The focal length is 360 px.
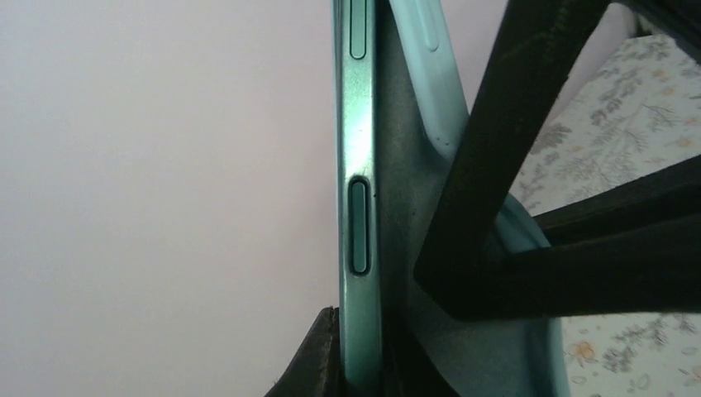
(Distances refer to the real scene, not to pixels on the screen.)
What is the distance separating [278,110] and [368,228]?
0.287 meters

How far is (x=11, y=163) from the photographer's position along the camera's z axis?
0.879ft

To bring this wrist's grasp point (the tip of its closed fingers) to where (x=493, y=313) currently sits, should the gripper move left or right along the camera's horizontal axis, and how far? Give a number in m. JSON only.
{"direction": "right", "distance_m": 0.025}

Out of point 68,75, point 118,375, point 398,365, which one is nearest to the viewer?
point 398,365

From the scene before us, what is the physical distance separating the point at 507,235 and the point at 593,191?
14.49 inches

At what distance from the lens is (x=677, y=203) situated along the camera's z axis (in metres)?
0.062

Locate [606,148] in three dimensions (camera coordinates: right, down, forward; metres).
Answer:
(0.282, -0.054, 0.393)

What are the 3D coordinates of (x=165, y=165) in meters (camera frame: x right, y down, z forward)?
(-0.163, -0.028, 0.312)

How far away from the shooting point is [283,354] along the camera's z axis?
404 mm

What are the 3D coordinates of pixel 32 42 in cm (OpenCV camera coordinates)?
(-23.2, -11.3, 25.8)

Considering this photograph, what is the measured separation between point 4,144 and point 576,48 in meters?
0.362

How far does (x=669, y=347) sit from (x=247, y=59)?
1.291ft

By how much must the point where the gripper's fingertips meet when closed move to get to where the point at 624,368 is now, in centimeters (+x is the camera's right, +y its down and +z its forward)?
(19.2, 8.7, 15.7)

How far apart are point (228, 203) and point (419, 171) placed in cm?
28.3

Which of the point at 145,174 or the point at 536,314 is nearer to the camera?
the point at 536,314

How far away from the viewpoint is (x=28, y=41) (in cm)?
25.7

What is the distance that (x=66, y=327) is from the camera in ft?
1.016

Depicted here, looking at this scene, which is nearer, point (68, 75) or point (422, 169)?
point (422, 169)

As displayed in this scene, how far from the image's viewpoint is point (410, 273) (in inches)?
3.43

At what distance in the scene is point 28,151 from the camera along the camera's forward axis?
27.1 centimetres

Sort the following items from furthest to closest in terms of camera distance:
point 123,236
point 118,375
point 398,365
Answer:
point 118,375
point 123,236
point 398,365

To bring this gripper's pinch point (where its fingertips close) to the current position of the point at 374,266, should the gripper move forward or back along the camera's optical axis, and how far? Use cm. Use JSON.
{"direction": "back", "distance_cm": 1.9}

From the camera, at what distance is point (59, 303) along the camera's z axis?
0.303 meters

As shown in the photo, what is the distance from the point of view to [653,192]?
64mm

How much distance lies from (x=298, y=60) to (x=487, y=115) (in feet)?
1.042

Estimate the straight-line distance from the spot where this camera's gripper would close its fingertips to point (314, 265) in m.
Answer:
0.304

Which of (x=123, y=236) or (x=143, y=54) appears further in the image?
(x=123, y=236)
